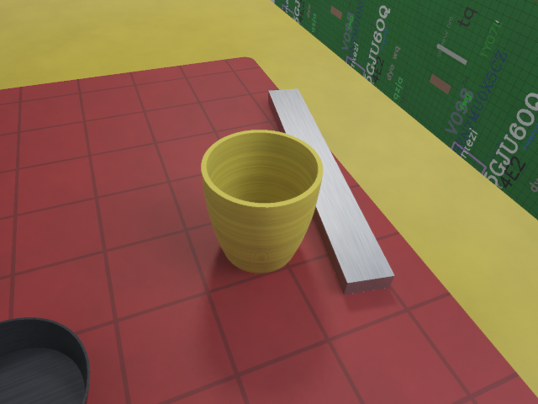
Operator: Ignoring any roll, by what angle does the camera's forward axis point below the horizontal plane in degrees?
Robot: 44°
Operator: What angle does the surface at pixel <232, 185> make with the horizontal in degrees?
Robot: 82°
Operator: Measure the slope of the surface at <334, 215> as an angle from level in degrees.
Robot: 0°
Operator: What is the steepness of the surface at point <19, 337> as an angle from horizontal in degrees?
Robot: 73°
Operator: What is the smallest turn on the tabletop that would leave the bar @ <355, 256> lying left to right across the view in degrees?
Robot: 78°
